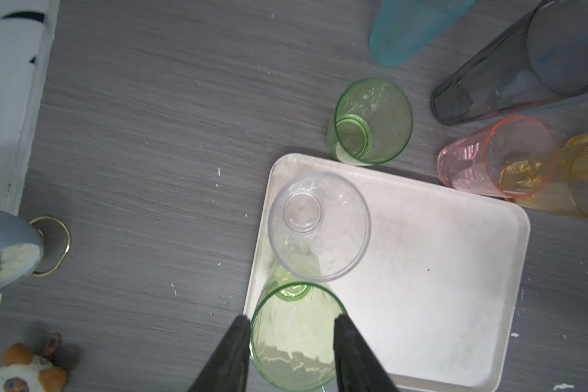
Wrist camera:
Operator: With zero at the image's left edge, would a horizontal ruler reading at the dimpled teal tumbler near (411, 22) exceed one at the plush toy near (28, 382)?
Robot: yes
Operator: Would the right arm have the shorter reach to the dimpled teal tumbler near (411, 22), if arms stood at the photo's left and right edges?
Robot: yes
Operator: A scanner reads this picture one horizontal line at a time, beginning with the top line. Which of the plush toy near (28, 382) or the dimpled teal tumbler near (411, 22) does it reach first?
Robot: the dimpled teal tumbler
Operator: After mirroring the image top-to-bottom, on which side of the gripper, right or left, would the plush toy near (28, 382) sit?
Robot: left
